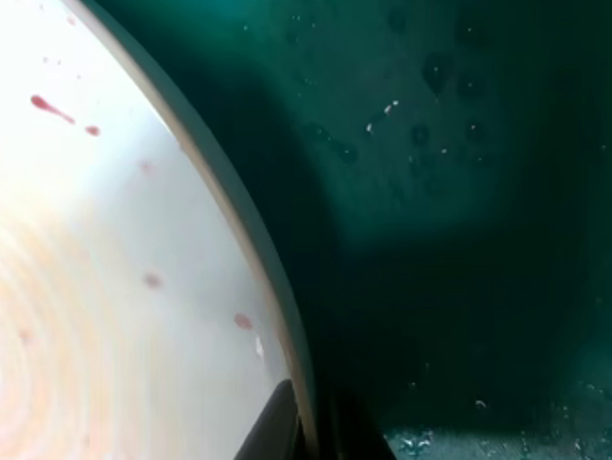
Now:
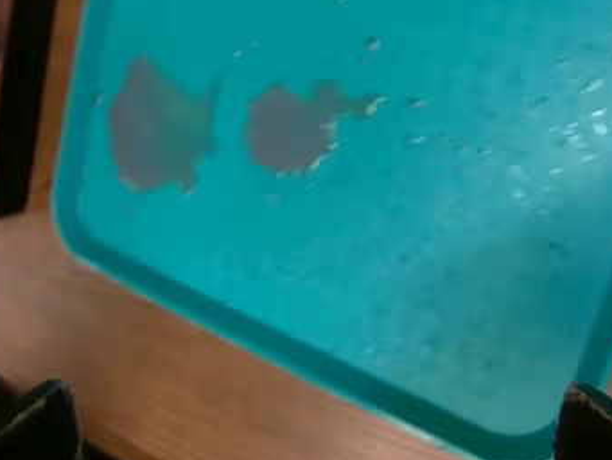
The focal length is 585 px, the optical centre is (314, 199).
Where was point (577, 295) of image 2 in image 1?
out of view
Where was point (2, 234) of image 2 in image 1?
out of view
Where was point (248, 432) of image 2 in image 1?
out of view
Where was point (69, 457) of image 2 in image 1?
on the gripper
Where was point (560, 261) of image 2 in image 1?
out of view
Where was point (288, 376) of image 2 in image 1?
out of view
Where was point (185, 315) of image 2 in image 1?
out of view
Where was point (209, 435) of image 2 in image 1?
out of view
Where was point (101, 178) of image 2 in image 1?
out of view
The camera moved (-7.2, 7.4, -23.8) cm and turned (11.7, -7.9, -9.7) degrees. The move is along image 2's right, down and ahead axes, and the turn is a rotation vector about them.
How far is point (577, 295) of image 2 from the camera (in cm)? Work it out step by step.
In image 1: out of view, so can't triangulate
Estimated depth ≈ 30.3 cm
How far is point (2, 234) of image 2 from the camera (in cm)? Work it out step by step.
In image 1: out of view, so can't triangulate
Estimated depth ≈ 52.3 cm
